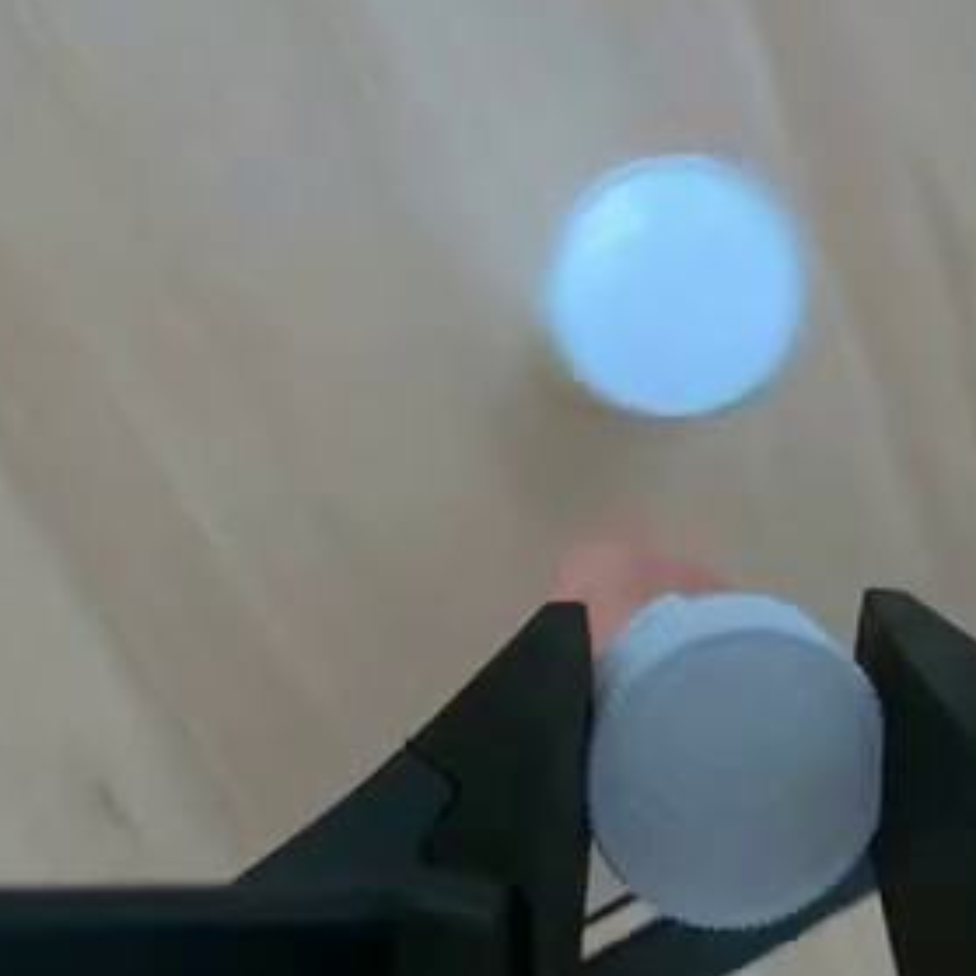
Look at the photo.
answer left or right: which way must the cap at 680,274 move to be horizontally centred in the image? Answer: left
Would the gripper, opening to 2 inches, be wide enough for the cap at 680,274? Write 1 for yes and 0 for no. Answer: 1
